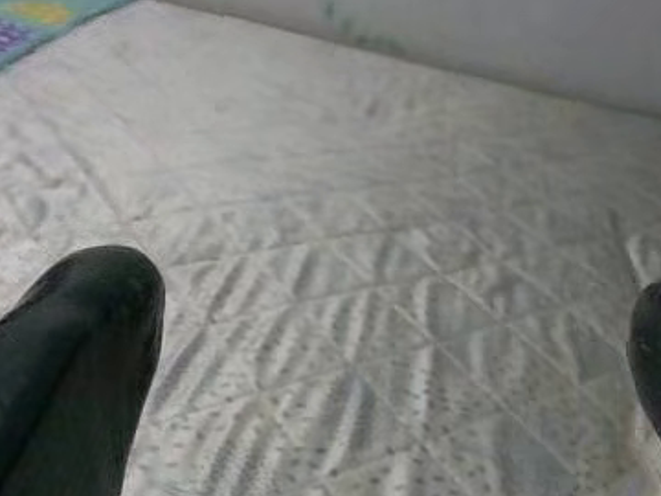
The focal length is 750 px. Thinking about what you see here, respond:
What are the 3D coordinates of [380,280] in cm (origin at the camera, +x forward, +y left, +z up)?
(78.5, -5.4, -3.4)

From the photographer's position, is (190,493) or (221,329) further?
(221,329)

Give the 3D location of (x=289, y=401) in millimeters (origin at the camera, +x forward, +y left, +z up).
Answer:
(614, 33, -126)

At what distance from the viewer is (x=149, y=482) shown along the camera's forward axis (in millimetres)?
526

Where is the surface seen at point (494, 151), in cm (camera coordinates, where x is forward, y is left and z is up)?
(113.5, -25.1, 14.7)

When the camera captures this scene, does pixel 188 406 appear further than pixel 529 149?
No

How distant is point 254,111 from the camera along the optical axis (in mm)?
1100

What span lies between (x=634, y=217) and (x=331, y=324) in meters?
0.540

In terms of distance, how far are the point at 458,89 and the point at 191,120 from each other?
0.532 meters

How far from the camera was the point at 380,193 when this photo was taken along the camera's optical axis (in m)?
0.950

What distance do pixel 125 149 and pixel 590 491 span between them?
655mm

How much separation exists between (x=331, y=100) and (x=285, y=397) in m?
0.677

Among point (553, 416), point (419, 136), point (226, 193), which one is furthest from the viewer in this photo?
point (419, 136)

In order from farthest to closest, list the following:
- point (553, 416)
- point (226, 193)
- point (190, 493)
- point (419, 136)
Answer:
point (419, 136) → point (226, 193) → point (553, 416) → point (190, 493)

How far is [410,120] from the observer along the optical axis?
3.855ft

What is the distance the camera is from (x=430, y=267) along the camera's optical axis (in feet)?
2.702

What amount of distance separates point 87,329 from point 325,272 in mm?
703

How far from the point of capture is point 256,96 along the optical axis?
1143mm

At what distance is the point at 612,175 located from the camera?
3.715 feet

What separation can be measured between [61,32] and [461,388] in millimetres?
915

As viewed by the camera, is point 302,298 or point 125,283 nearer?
point 125,283

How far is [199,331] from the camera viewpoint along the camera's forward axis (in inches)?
26.30

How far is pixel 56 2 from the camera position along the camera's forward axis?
131.8 centimetres
